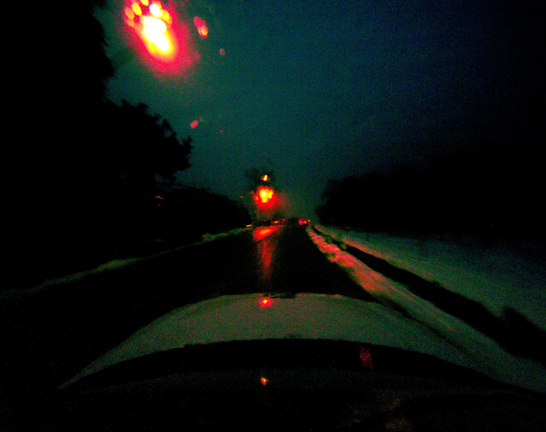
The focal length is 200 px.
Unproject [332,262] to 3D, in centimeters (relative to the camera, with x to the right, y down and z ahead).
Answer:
(184, 155, 673)

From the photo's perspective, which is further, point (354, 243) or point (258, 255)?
point (354, 243)

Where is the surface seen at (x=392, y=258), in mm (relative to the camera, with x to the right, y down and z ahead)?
(3539, 1324, 6234)

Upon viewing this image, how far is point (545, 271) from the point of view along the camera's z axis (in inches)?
220

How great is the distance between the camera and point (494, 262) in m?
6.63

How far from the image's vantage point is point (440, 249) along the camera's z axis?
9621 mm

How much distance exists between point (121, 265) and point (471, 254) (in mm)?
13424

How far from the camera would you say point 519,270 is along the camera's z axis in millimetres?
5333

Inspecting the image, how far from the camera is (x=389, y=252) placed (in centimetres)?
695

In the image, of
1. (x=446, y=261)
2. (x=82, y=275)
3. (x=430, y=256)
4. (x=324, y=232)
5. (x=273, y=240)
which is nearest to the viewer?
(x=82, y=275)

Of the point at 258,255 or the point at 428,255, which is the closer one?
the point at 428,255

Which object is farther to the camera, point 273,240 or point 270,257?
point 273,240

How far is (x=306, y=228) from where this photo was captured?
81.2 feet

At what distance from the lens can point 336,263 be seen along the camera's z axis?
6.50m

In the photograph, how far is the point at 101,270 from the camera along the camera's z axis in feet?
19.0

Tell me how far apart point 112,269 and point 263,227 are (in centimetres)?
3128

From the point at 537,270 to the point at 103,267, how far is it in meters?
12.2

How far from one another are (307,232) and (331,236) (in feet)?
15.7

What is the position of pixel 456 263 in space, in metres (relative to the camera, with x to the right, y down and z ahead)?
(4.86, 1.29, 5.54)

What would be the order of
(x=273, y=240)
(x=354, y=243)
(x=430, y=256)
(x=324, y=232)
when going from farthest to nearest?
(x=324, y=232), (x=273, y=240), (x=354, y=243), (x=430, y=256)

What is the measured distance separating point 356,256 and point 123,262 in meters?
7.60

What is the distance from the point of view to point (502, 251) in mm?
11770

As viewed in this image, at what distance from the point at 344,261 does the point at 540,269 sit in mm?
5451
